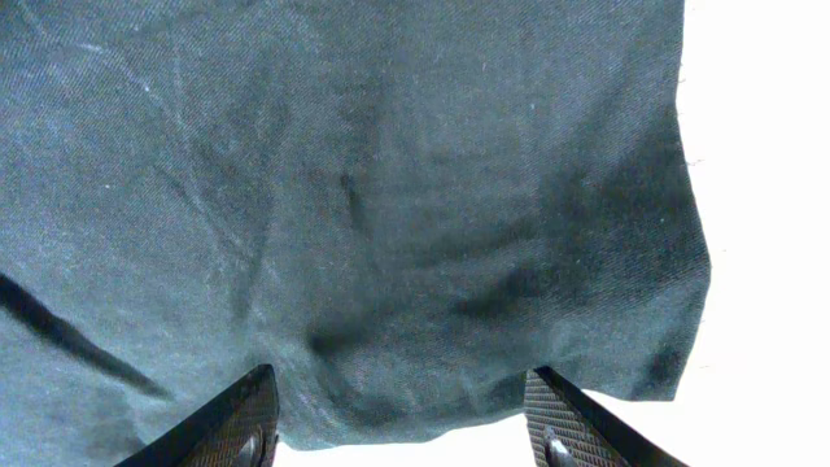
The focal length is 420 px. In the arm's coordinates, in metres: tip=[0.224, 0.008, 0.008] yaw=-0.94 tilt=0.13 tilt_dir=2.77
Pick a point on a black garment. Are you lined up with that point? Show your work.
Black garment: pixel (353, 192)
Going straight down, the gripper lands at: (418, 329)
Offset right in the image ≈ -0.016 m
Offset up in the image ≈ 0.038 m
Image right, in the arm's axes = (cos(yaw), sin(yaw)) = (cos(-0.94), sin(-0.94)) = (0.590, -0.808)
Image up, in the arm's axes = (-sin(yaw), cos(yaw)) = (0.808, 0.590)
Move = offset right × image right + offset up × image up = -0.016 × (0.590, -0.808) + 0.038 × (0.808, 0.590) = (0.021, 0.035) m
Goal = tip + move = (0.224, 0.008) + (0.021, 0.035) = (0.245, 0.043) m
Length of the move = √(0.021² + 0.035²) = 0.041 m
Lined up (within 0.02 m)? 0.041 ≥ 0.02, so no
